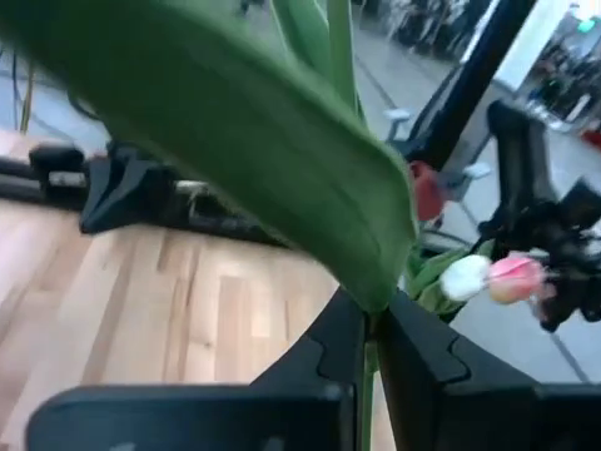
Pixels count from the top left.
Distance of pixel (193, 348) from the lens?
1) 1.025 m
2) 0.499 m
2

Estimate the camera's range to pixel (14, 224).
1) 0.276 m
2) 0.568 m
2

camera to pixel (437, 206) distance pls
1) 0.884 m
2) 0.304 m
3) 1.506 m
4) 0.519 m
2

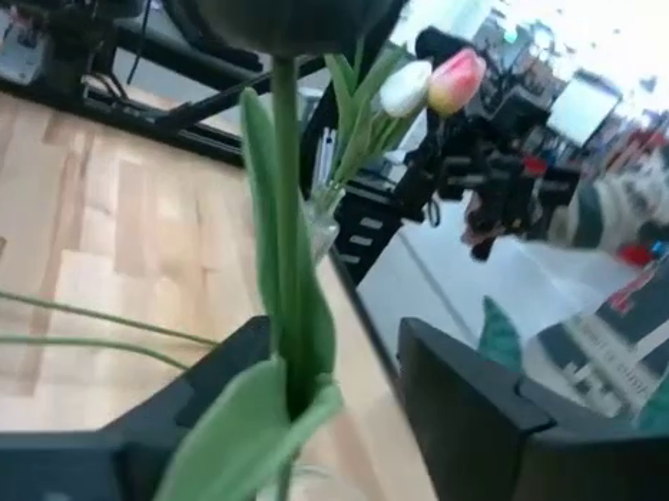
Distance of the stem near (287, 236) from the lens?
1) 0.093 m
2) 0.048 m
1

Estimate the camera's range to pixel (29, 392).
1) 0.156 m
2) 0.290 m
2

camera to pixel (297, 244) distance pls
1) 0.509 m
2) 0.290 m
3) 0.165 m
4) 0.094 m
4

